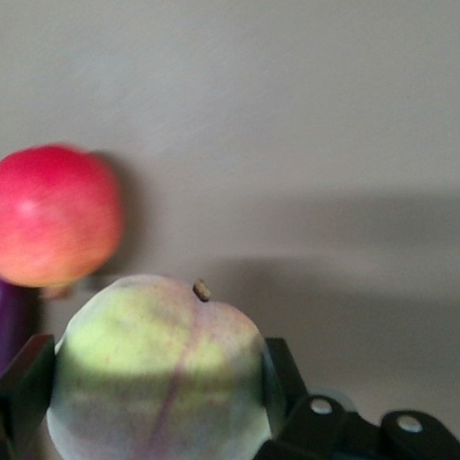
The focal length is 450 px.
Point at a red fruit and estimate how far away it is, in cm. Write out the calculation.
Location: (48, 206)
Opposite edges: (48, 145), (48, 285)
Size in pixels = 285 − 145 = 140 px
Real size ≈ 7.2 cm
Distance from the camera = focal length × real size / size in pixels = 450 × 7.2 / 140 = 23.1 cm
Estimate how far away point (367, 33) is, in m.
0.24
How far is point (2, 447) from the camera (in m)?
0.09
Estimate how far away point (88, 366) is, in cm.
13.8
